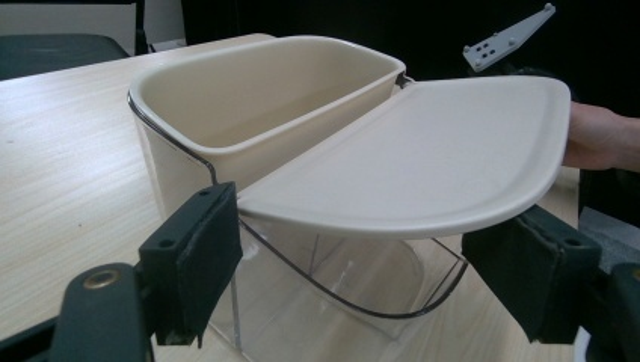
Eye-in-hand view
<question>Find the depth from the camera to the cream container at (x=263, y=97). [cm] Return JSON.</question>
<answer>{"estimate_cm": 20.9}</answer>
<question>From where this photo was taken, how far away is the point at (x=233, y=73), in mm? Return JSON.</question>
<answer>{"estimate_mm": 187}</answer>
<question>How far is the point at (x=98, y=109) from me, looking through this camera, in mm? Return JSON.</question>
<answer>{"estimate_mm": 364}</answer>
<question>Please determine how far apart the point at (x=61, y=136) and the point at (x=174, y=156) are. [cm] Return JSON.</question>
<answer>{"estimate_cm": 28.7}</answer>
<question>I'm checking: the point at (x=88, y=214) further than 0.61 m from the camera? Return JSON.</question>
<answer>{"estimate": false}</answer>
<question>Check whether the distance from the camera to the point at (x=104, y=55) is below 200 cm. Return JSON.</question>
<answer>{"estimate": true}</answer>
